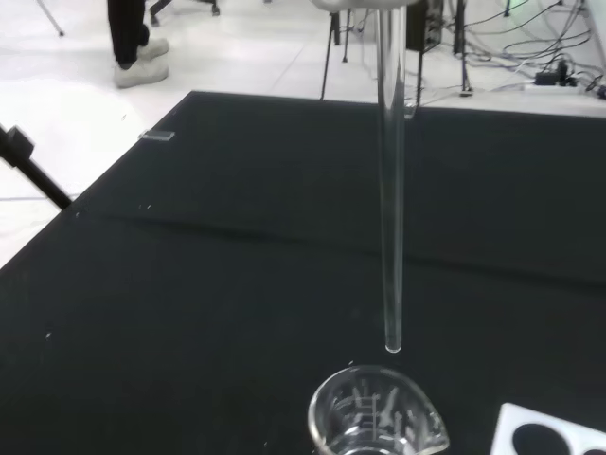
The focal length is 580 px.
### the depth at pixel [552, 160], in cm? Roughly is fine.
69 cm.

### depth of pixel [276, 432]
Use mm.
423 mm.

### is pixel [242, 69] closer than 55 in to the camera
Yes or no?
No.

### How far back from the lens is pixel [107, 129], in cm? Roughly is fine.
241 cm.

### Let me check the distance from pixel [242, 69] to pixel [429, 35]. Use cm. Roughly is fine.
91 cm.

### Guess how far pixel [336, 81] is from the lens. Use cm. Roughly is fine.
264 cm.

